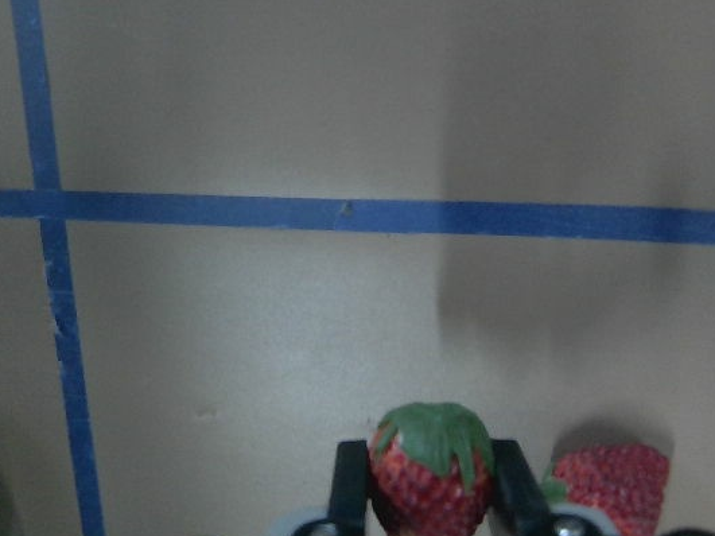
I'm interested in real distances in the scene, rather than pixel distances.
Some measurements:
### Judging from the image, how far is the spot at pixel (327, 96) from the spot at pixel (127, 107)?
Somewhere around 6.4 cm.

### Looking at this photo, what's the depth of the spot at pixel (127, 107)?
19.4 cm, roughly.

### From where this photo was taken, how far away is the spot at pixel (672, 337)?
Close to 17.8 cm.

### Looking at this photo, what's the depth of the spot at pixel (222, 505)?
I'd estimate 22.7 cm.

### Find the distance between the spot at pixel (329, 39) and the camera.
Its depth is about 17.6 cm.

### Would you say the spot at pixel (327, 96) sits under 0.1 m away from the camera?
No.

